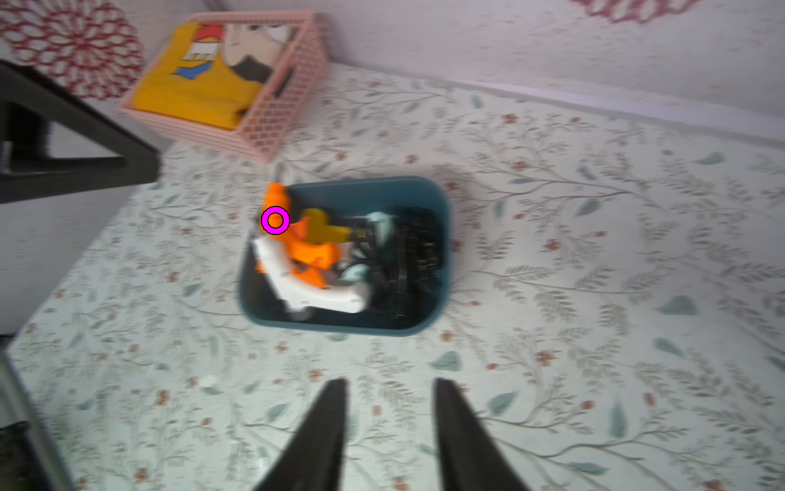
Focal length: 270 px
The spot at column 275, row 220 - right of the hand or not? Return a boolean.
false
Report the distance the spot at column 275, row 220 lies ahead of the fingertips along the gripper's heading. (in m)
Approximately 0.226 m.
